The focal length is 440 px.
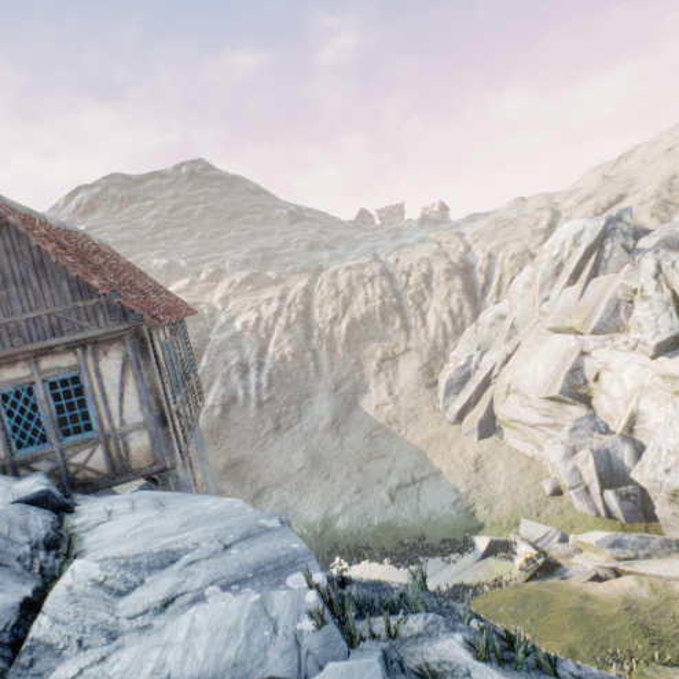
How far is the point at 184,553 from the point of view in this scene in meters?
5.27

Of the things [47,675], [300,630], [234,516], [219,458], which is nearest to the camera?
[300,630]

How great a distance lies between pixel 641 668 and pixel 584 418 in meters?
12.5

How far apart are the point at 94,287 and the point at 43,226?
225 centimetres

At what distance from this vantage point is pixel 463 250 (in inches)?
2011

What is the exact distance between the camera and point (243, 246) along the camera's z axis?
75.6m

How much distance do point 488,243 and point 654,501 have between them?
35.9 metres

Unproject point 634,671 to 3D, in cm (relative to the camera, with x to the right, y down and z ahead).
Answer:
(721, 813, 1164)

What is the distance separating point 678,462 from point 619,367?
6.32 metres

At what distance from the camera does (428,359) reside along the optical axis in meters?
35.4

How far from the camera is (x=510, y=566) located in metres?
18.2

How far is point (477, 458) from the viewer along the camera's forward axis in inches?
997

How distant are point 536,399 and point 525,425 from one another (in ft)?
5.27

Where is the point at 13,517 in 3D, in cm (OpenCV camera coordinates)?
(-476, 258, 632)

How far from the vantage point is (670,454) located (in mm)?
17849

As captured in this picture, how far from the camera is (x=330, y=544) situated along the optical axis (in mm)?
22022

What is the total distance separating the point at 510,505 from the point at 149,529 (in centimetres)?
1923

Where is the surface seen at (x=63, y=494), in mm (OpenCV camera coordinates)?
(-5318, 2957, 8376)

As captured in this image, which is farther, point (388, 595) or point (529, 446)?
point (529, 446)

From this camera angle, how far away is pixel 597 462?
800 inches

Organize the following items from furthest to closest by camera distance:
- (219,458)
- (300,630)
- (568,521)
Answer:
(219,458)
(568,521)
(300,630)

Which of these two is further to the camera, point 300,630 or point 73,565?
point 73,565

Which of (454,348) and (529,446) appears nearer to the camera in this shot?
(529,446)
